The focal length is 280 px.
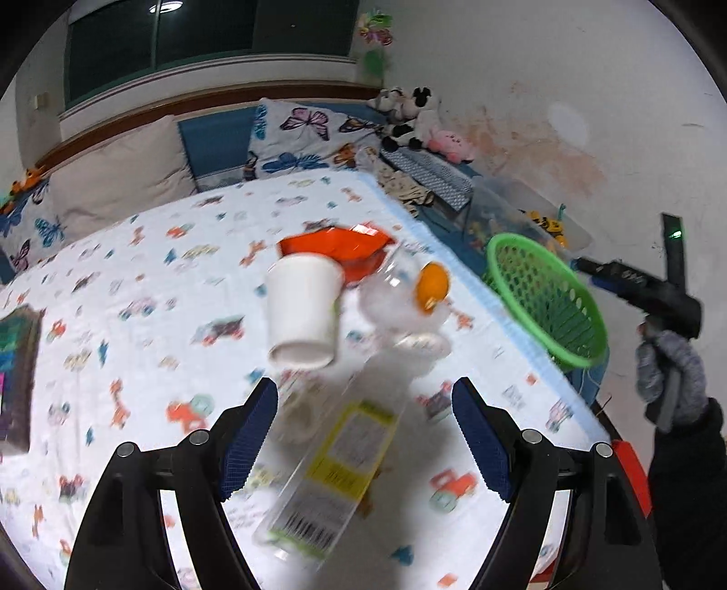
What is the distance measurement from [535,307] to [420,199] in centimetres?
73.9

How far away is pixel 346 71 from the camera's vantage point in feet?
4.773

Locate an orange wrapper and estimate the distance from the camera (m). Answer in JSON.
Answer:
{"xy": [336, 248], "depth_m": 0.248}

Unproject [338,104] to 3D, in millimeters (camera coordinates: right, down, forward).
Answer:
(-117, -988, 1082)

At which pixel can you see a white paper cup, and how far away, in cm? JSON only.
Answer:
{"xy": [302, 309], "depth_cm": 21.6}

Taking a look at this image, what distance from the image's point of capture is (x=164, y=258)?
30.4 centimetres

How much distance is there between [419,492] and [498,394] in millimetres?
127

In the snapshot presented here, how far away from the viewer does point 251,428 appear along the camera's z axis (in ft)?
0.272

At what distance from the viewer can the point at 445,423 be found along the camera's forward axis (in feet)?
0.734

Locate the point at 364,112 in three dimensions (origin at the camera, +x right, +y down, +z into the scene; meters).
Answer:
(0.008, -0.962, 1.129)

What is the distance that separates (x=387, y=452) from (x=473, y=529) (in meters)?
0.104

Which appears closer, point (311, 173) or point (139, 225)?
point (139, 225)

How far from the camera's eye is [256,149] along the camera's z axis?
0.931 meters

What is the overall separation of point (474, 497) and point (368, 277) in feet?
0.754

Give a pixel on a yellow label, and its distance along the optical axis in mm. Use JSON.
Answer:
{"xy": [336, 468], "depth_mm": 142}

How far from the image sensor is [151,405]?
186 millimetres

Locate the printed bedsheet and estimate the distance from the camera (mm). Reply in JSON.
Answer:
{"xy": [136, 272], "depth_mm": 279}

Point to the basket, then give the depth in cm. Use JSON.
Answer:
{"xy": [545, 295], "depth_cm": 48.2}

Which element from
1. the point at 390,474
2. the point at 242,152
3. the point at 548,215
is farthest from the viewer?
the point at 242,152

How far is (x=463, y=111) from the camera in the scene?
1.001 metres

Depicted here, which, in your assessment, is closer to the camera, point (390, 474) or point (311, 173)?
point (390, 474)

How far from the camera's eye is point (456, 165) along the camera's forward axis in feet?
3.481
